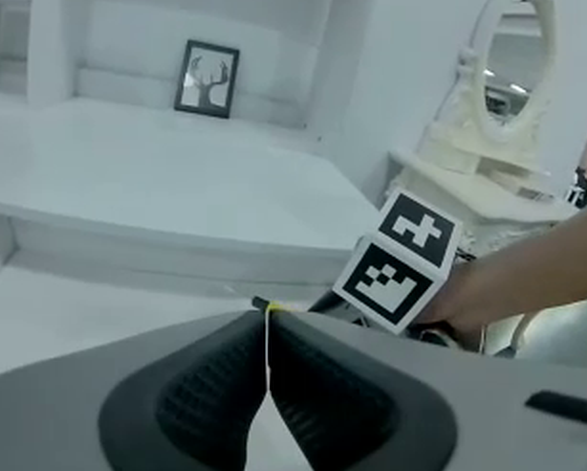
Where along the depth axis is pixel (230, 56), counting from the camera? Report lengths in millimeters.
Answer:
Close to 710 mm.
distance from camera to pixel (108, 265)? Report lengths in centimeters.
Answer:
Its depth is about 39.1 cm.
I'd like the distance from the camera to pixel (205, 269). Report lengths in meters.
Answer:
Around 0.434 m.
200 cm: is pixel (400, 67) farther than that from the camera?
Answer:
No.
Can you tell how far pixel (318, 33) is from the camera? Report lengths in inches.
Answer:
It's about 29.2 in away.
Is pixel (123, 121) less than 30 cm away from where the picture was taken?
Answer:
No.
